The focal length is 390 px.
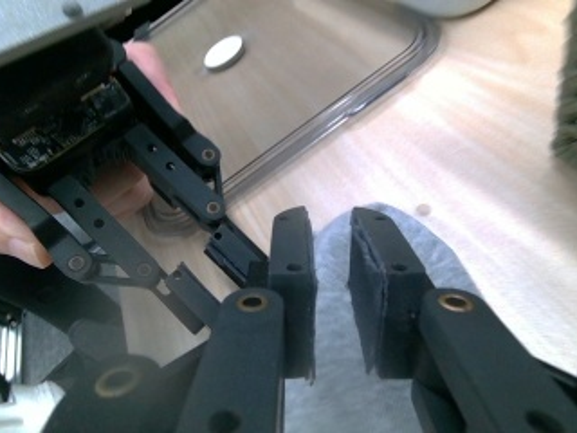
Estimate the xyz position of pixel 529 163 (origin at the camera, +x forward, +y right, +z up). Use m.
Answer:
(0.154, 0.096, 0.021)

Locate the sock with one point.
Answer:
(332,305)

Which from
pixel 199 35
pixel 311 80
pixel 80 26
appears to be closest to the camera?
pixel 80 26

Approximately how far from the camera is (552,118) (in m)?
0.161

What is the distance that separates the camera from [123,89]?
0.159 meters

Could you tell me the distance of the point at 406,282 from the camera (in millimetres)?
74

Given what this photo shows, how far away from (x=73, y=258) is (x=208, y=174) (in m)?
0.059

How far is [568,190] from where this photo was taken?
0.142m

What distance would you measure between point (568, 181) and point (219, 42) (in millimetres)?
292

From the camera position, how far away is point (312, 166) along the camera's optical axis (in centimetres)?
20.6

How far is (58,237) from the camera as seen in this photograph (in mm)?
134

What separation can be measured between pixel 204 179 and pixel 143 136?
0.029m

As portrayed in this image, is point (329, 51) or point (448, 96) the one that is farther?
point (329, 51)

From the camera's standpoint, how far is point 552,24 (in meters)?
0.189

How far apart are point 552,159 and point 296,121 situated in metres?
0.132

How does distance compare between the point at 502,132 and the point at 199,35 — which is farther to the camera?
the point at 199,35

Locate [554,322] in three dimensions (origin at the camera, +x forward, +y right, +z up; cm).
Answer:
(12.1, 8.4, -3.3)

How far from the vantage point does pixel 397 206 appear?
0.171 metres
